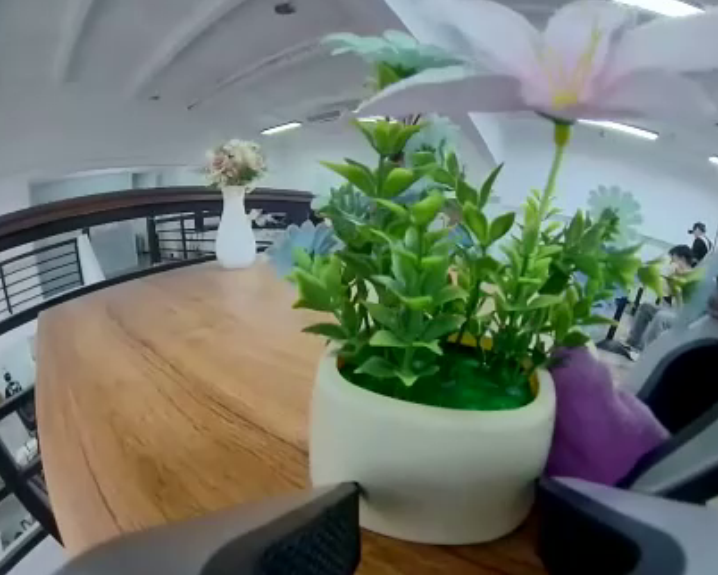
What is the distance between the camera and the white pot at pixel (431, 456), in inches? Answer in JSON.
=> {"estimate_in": 4}
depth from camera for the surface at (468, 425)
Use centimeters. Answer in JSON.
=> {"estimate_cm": 9}
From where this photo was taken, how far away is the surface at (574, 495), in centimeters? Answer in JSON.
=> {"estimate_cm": 6}
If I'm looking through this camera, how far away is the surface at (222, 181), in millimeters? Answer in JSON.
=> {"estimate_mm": 645}
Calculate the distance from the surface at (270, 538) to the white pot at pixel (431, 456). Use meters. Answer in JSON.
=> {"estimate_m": 0.06}
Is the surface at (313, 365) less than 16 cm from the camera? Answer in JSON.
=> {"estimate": false}
